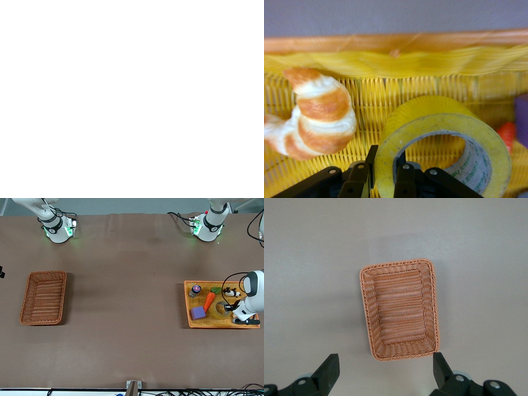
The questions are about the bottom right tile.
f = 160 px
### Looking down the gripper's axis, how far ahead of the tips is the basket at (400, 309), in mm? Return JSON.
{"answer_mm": 435}

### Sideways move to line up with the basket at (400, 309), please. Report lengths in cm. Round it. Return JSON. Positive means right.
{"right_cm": 3}

